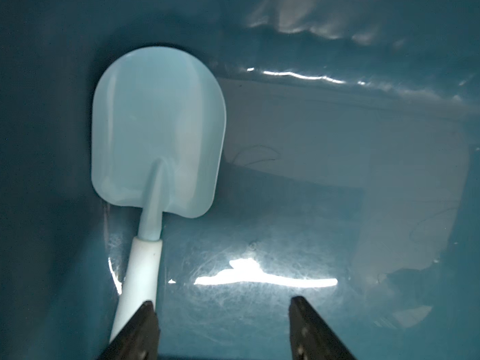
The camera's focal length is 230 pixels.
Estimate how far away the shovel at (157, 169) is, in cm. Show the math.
Actual span ≈ 13.4 cm
Edge pixels: (156, 288), (159, 46)
Apparent span = sqrt((159 - 156)^2 + (288 - 46)^2) = 242 px
Distance from the camera = focal length * actual span / apparent span = 230 * 13.4 / 242 = 12.7 cm
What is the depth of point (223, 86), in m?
0.130
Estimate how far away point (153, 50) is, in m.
0.114
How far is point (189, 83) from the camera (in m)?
0.120
